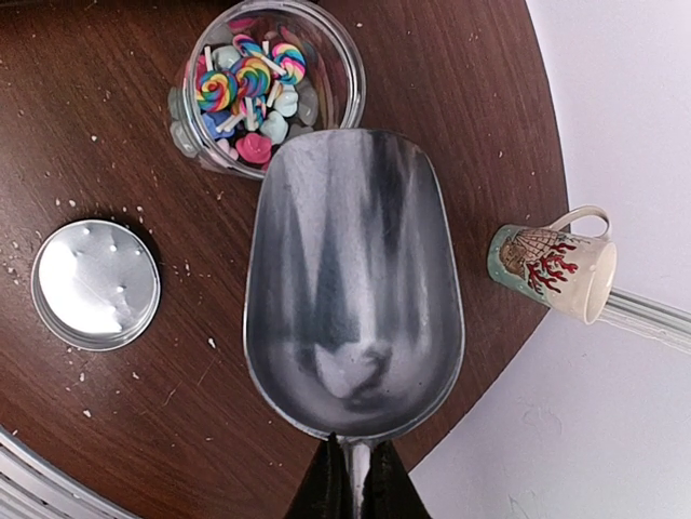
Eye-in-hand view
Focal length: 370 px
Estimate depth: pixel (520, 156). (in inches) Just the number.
16.4
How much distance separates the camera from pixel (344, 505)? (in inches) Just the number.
2.6
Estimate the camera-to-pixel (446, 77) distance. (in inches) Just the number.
12.6
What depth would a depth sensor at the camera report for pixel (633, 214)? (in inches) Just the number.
17.9
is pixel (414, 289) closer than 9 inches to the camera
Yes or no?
yes
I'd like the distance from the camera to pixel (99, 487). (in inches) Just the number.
8.6
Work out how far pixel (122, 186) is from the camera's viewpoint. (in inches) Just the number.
7.7
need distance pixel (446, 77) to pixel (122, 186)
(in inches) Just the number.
11.7
